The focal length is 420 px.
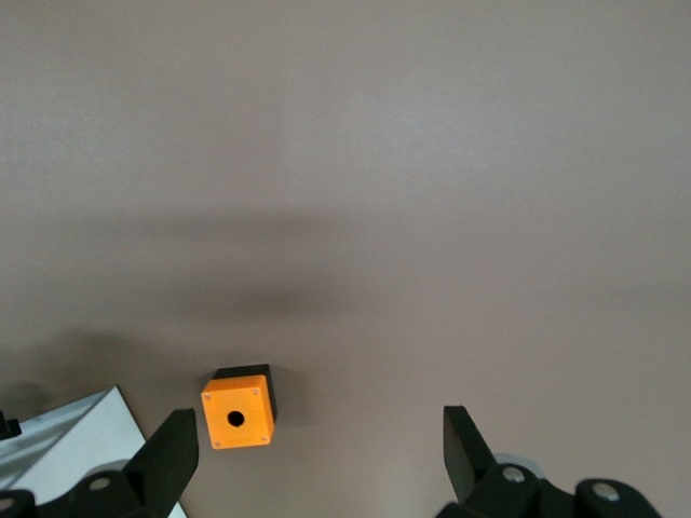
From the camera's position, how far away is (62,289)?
53.2cm

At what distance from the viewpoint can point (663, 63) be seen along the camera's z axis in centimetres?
46.9

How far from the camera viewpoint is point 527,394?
561 mm

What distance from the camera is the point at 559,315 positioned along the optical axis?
21.13 inches

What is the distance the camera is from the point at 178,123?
48.8cm

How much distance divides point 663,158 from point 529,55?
0.204 metres

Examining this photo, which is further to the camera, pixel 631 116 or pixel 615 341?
pixel 615 341

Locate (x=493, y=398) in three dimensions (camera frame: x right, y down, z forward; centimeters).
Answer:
(19.7, 18.7, 56.3)

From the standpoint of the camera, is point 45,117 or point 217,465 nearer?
point 45,117

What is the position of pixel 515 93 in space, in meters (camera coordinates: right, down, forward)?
(0.193, -0.193, 0.478)

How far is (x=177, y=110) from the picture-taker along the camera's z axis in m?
0.485

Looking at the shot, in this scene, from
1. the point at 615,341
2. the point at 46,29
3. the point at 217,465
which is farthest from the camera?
the point at 217,465

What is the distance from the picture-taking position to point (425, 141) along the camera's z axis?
491 millimetres

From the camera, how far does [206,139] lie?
492mm

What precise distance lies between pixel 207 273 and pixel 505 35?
45.0 cm

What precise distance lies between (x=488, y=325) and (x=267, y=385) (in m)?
0.295

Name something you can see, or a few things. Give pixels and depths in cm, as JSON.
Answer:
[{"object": "orange box", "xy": [238, 411], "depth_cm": 49.7}]

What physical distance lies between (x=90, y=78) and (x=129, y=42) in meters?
0.062
